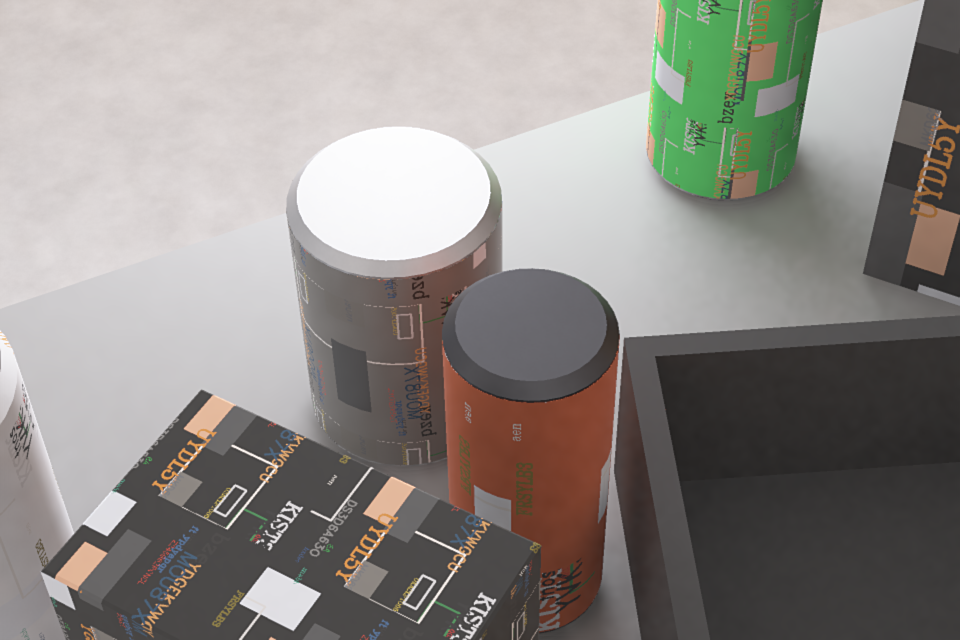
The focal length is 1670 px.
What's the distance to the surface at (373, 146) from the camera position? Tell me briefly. Roughly 584 millimetres from the viewpoint.
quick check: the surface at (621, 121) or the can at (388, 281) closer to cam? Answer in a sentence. Pretty sure it's the can at (388, 281).
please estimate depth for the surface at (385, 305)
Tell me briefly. 557 millimetres from the camera.
